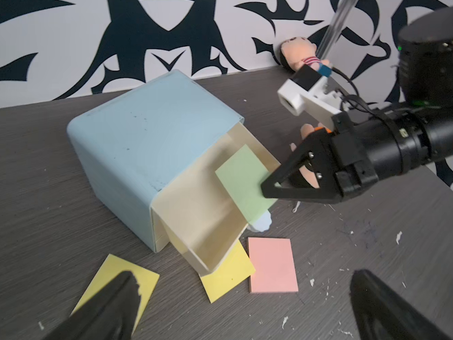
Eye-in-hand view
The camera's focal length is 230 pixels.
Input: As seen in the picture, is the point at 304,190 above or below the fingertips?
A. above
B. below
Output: A
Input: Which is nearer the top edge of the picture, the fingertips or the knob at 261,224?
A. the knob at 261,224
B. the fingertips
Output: A
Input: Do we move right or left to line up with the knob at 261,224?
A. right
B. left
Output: A
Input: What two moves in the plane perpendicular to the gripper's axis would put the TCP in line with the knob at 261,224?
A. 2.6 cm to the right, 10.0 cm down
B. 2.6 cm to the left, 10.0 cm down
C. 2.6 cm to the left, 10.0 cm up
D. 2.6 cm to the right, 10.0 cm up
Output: A
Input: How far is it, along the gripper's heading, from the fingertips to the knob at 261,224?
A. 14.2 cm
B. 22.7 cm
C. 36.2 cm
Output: A
